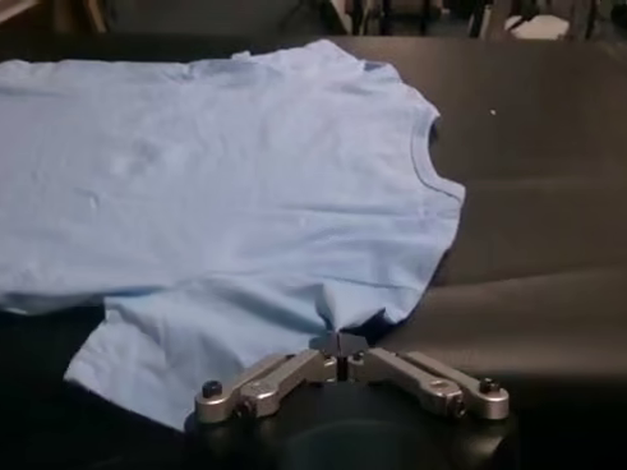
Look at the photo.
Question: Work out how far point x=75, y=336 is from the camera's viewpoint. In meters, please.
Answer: 0.270 metres

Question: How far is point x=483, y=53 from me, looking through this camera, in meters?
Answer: 0.609 metres

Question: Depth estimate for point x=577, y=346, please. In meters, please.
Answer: 0.259 metres

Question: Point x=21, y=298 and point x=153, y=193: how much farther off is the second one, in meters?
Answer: 0.084 metres

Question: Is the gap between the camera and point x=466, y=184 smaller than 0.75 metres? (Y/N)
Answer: Y

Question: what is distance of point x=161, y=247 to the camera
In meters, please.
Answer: 0.324 metres

